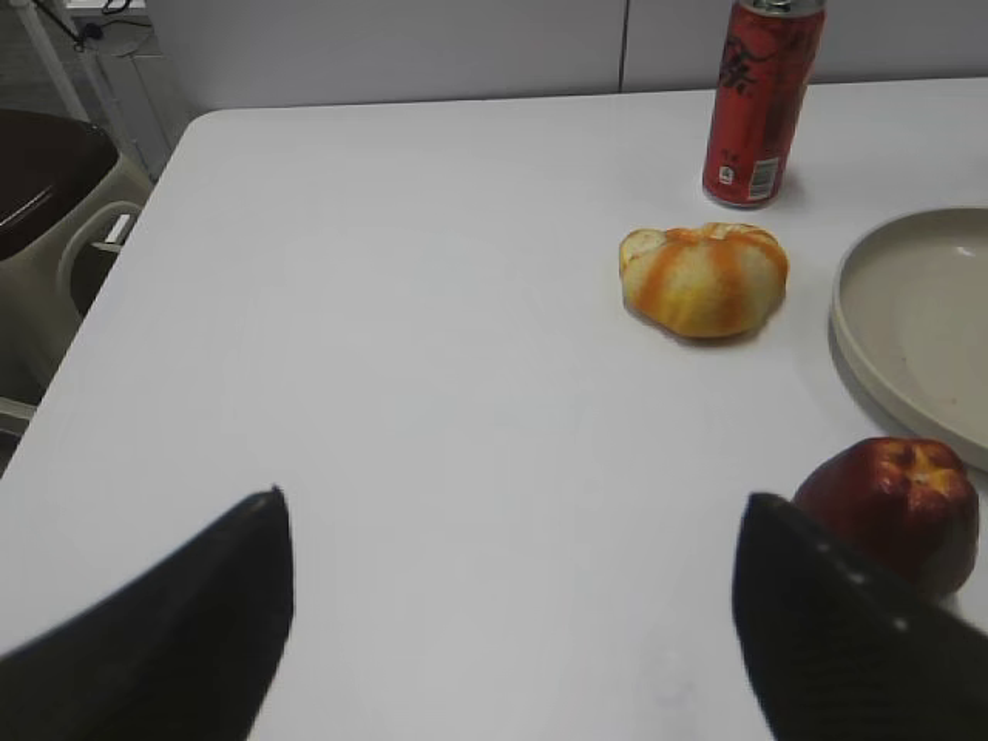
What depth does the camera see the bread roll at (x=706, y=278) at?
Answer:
45 cm
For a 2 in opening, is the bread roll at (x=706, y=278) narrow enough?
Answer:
no
